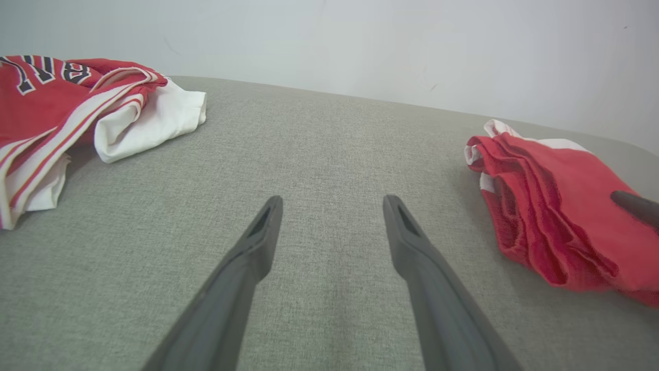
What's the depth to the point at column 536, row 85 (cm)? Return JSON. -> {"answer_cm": 58.1}
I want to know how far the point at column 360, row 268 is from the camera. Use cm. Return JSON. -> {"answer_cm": 17.6}
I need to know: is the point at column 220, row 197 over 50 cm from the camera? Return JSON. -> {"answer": false}
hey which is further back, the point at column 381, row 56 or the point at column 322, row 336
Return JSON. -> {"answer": "point at column 381, row 56"}
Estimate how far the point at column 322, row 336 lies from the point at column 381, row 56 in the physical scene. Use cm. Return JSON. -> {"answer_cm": 57.2}
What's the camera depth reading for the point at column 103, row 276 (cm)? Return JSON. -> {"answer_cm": 15.3}
